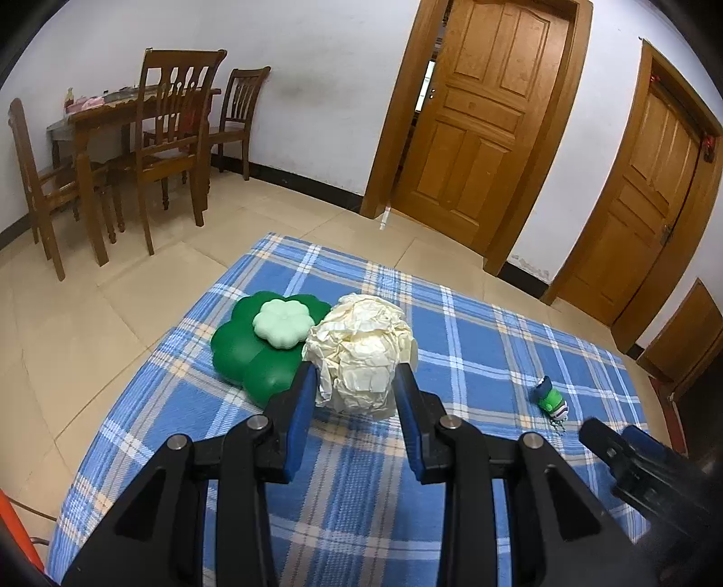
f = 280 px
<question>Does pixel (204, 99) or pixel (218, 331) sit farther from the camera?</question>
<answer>Pixel (204, 99)</answer>
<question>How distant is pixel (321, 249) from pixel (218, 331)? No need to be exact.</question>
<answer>17 cm</answer>
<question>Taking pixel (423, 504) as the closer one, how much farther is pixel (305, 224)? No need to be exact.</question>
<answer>140 cm</answer>
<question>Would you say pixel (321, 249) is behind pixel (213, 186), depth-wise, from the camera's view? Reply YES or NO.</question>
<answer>NO</answer>
